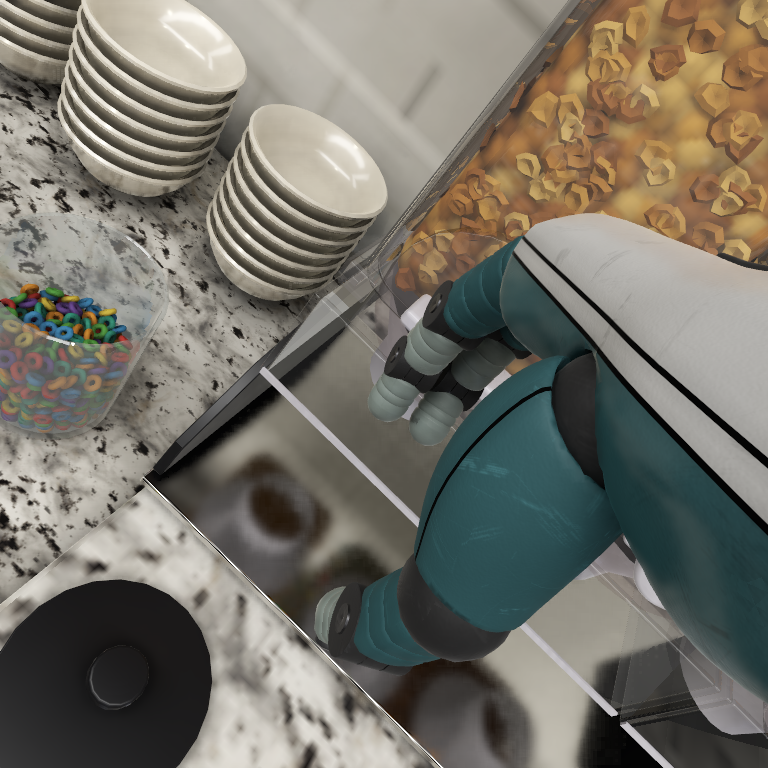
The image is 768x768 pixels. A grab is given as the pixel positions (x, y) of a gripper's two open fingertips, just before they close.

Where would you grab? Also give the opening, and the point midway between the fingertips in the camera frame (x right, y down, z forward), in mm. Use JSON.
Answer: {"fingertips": [[81, 646], [140, 720]], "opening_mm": 54, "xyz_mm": [-155, 170, 346]}

